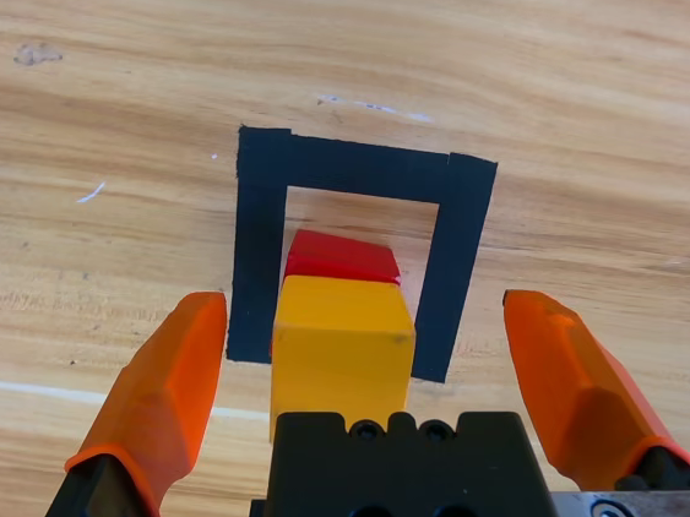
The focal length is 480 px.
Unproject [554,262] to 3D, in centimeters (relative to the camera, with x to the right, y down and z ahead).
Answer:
(9.0, 0.2, 20.6)

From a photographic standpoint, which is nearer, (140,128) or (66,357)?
(140,128)

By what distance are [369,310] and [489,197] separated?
87mm

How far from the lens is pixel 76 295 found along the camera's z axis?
0.210m

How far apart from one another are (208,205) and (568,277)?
15.6cm

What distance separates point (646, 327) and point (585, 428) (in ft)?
0.464

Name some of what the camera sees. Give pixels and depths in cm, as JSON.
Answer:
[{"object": "tape rectangle", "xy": [359, 174], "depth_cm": 19.5}]

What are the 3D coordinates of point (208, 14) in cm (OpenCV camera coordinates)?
(-4.9, -8.9, 17.7)

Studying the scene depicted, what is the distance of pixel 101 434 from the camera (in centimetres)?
8.7

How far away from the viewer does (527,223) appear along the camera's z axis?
0.201 meters

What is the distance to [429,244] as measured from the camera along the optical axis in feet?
0.668

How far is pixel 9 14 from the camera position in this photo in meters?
0.177

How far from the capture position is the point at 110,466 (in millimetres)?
81

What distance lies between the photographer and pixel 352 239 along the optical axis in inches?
7.98

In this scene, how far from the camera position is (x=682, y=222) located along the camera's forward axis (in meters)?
0.201

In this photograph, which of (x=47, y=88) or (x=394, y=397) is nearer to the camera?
(x=394, y=397)

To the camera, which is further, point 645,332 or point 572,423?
point 645,332

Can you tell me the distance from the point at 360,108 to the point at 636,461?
0.480 feet
